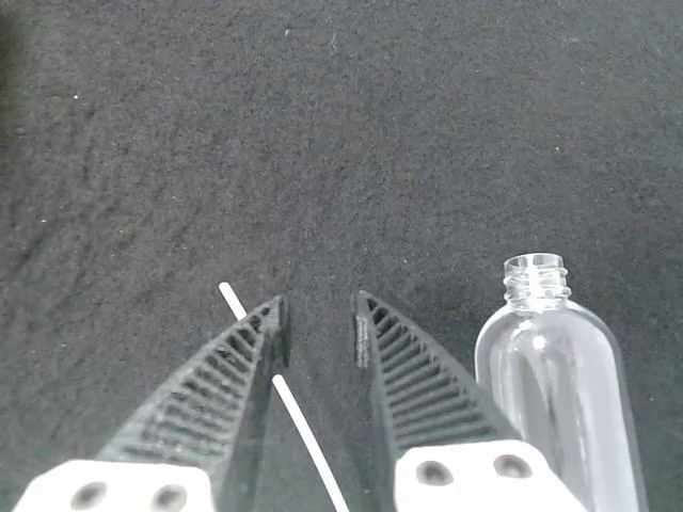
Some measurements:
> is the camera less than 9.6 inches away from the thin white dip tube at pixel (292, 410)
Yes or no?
Yes
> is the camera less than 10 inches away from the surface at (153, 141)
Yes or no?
Yes
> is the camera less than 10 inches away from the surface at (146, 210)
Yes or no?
Yes
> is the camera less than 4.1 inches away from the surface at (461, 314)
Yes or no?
No
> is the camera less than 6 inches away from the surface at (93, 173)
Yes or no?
No
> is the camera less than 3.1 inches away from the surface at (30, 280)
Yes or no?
No
